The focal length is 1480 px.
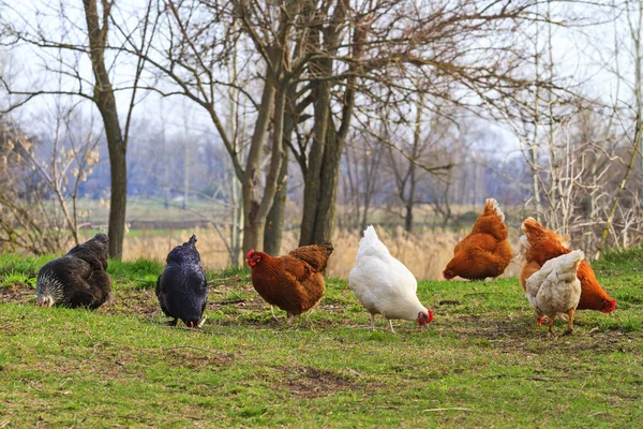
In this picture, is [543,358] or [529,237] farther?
[529,237]

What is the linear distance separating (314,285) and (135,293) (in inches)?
160

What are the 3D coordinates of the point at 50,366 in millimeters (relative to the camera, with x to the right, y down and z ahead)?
(-1963, 1100, 10727)

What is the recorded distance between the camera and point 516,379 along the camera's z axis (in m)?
11.1

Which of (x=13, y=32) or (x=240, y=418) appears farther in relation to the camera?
(x=13, y=32)

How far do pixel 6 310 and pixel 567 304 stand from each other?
17.7 ft

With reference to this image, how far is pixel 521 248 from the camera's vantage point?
112 ft

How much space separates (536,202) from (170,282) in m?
15.6

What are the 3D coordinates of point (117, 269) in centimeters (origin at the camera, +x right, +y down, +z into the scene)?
(-302, 82, 2184)

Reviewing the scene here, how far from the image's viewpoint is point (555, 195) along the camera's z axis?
2742 centimetres

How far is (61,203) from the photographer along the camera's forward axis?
97.7 ft

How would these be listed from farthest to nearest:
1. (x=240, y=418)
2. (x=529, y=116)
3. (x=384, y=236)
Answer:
1. (x=384, y=236)
2. (x=529, y=116)
3. (x=240, y=418)

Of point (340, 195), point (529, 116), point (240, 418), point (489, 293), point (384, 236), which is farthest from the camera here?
point (340, 195)

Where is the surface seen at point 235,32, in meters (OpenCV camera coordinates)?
(-1.33, -2.79, 22.75)

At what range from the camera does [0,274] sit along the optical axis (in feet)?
68.2

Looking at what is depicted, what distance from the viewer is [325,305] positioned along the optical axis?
1883 cm

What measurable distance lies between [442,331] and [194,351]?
3.99 meters

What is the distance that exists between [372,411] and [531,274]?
7.18 m

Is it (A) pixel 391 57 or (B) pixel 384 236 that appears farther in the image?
(B) pixel 384 236

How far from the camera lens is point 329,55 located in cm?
2345

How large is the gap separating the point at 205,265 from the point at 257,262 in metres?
13.1

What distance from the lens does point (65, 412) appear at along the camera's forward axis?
883 centimetres

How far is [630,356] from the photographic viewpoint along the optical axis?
12.5m
